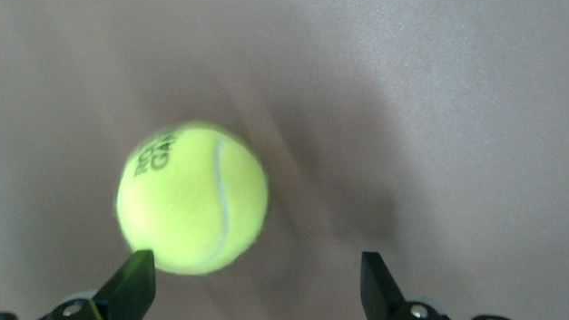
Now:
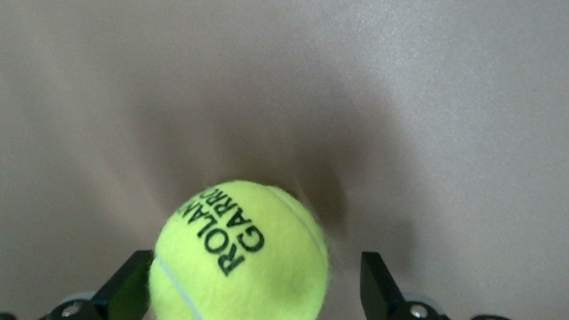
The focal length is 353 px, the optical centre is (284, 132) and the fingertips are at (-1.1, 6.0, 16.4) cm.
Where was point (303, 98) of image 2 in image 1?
[303, 67]
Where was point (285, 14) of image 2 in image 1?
out of view
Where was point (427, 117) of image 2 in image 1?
[412, 82]
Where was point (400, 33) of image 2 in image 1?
[389, 8]
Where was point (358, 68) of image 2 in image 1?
[351, 39]
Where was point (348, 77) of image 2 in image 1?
[343, 48]
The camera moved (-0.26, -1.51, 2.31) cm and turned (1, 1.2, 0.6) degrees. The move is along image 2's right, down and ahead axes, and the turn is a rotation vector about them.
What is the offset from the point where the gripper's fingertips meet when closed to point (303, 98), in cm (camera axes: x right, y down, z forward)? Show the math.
Match in image 1: (303, 67)
Lens distortion: small
Corrected for the turn = (303, 67) rotated by (-1, -1.2, -0.6) degrees = (295, 73)
Disparity in y = 73 − 98 = -25 px
Pixels from centre = 73 − 132 = -59 px
Depth = (focal length × move down − pixels from centre × move ahead) ÷ disparity = (353 × (-1.51) − (-59) × 2.31) ÷ (-25) = (-533.03 − (-136.29)) ÷ (-25) = -396.74 ÷ (-25) = 15.9 cm
Right of the camera = (x − centre x) × depth ÷ focal length = (303 − 284) × 15.9 ÷ 353 = 0.9 cm
Down from the camera = (y − centre y) × depth ÷ focal length = (98 − 132) × 15.9 ÷ 353 = -1.5 cm
Offset = (right, down, depth) − fingertips = (0.9, -1.5, 15.9) − (-1.1, 6.0, 16.4) = (2.0, -7.5, -0.5) cm
Would the fingertips close on that exact spot? no
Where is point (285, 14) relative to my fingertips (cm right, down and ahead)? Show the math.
Match in image 1: out of view, so can't triangulate
Depth ≈ 15.1 cm
Right of the camera = (x − centre x) × depth ÷ focal length = (285 − 284) × 15.1 ÷ 353 = 0.0 cm
Down from the camera = (y − centre y) × depth ÷ focal length = (14 − 132) × 15.1 ÷ 353 = -5.0 cm
Offset = (right, down, depth) − fingertips = (0.0, -5.0, 15.1) − (-1.1, 6.0, 16.4) = (1.1, -11.0, -1.3) cm
Would the fingertips close on that exact spot? no
